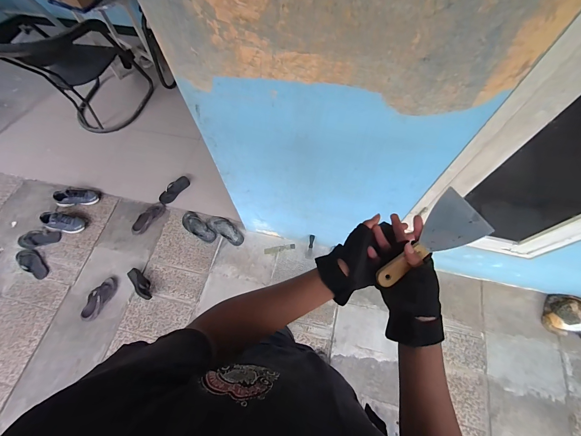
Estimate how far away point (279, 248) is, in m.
1.75
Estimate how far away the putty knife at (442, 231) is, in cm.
44.3
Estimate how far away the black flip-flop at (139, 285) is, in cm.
165.3
